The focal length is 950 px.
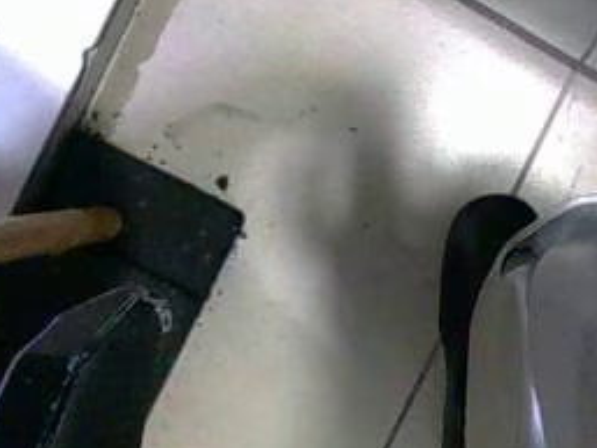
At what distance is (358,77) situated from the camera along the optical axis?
0.606m

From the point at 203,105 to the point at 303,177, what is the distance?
7.9cm

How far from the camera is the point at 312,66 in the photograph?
60.9 cm

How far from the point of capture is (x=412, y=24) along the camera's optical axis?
0.599 metres

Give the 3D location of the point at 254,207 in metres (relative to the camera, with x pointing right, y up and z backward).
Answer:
(-0.028, 0.011, -0.619)

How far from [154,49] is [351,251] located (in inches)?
7.17

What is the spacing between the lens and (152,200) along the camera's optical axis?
1.993ft

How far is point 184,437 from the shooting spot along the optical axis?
0.642 m

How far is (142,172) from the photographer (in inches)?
23.90

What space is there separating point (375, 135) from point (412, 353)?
144 mm

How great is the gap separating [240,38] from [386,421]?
268 mm

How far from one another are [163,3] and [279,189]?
0.140 m

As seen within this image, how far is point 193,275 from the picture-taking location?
24.12 inches

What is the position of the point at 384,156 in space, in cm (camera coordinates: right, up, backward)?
(5.6, 4.4, -60.8)

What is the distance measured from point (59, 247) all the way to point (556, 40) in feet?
1.041

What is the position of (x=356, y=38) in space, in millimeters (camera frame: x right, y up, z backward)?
(38, 119, -604)

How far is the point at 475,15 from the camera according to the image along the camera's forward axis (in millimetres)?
594

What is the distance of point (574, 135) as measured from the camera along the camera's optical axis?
589 mm
